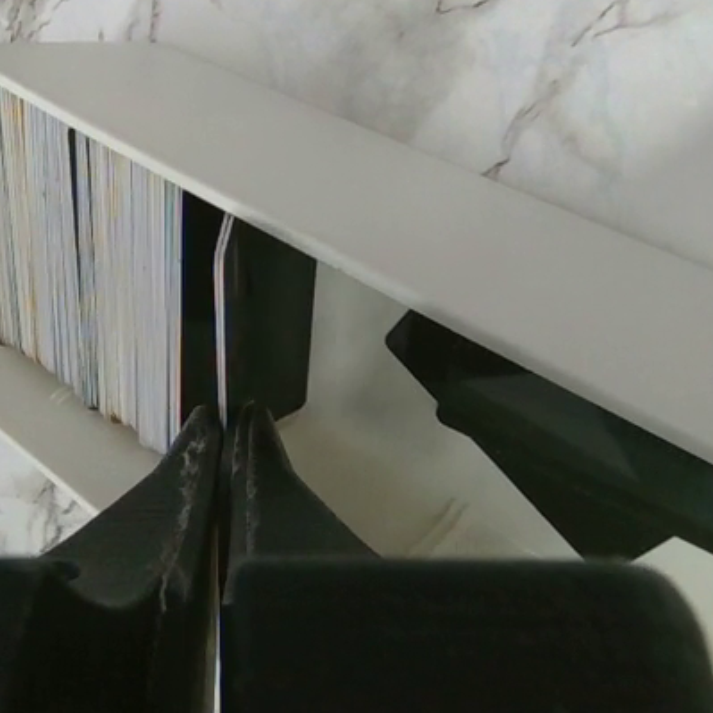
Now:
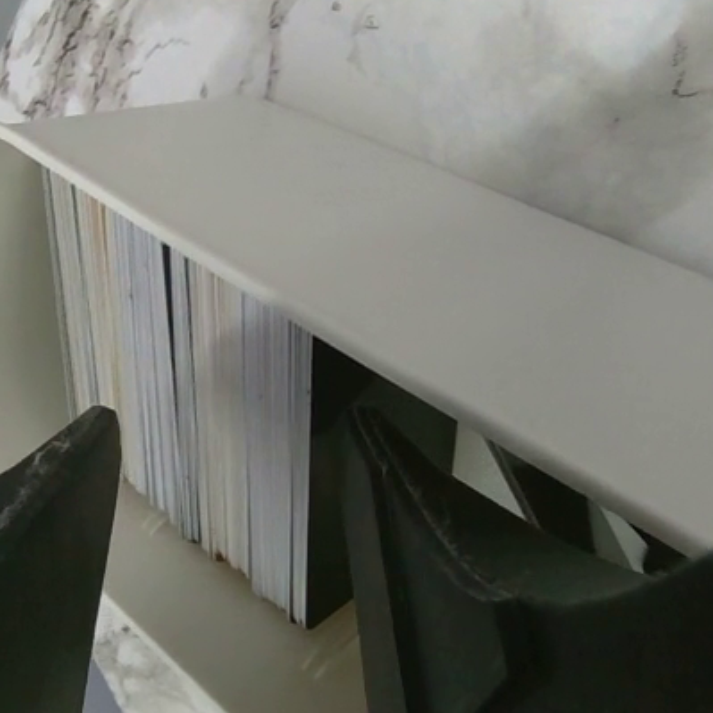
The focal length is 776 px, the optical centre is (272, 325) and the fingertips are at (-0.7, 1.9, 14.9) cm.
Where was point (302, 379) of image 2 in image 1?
[175, 240]
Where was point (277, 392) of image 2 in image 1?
[157, 255]
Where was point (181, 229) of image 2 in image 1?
[84, 116]
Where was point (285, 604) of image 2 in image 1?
[164, 448]
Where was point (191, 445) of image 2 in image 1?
[91, 318]
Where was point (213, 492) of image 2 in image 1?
[108, 360]
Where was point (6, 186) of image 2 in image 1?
out of view
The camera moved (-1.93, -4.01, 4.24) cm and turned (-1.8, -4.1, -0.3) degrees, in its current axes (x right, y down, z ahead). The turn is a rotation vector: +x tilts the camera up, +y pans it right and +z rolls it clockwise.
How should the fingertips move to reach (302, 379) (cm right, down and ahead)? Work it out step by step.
Match in image 1: (175, 240)
Lens distortion: small
With the camera's turn undone = (175, 240) rotated by (1.8, 4.1, 0.3) degrees = (231, 215)
Shift in y = 215 - 379 = -164 px
Pixels from centre = 215 - 325 = -110 px
Depth = (focal length * move down - pixels from centre * move ahead) / shift = (776 * (-4.01) - (-110) * 4.24) / (-164) = (-3111.76 - (-466.4)) / (-164) = -2645.36 / (-164) = 16.1 cm
Right of the camera = (x - centre x) * depth / focal length = (302 - 272) * 16.1 / 776 = 0.6 cm
Down from the camera = (y - centre y) * depth / focal length = (379 - 325) * 16.1 / 776 = 1.1 cm
From the fingertips = (right, down, depth) - fingertips = (0.6, 1.1, 16.1) - (-0.7, 1.9, 14.9) = (1.3, -0.8, 1.2) cm
Between the fingers? maybe
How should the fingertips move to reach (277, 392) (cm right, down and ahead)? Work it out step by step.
Match in image 1: (157, 255)
Lens distortion: small
With the camera's turn undone = (157, 255) rotated by (1.8, 4.1, 0.3) degrees = (213, 231)
Shift in y = 231 - 392 = -161 px
Pixels from centre = 231 - 325 = -94 px
Depth = (focal length * move down - pixels from centre * move ahead) / shift = (776 * (-4.01) - (-94) * 4.24) / (-161) = (-3111.76 - (-398.56)) / (-161) = -2713.2 / (-161) = 16.9 cm
Right of the camera = (x - centre x) * depth / focal length = (277 - 272) * 16.9 / 776 = 0.1 cm
Down from the camera = (y - centre y) * depth / focal length = (392 - 325) * 16.9 / 776 = 1.5 cm
From the fingertips = (right, down, depth) - fingertips = (0.1, 1.5, 16.9) - (-0.7, 1.9, 14.9) = (0.8, -0.4, 2.0) cm
Between the fingers? no
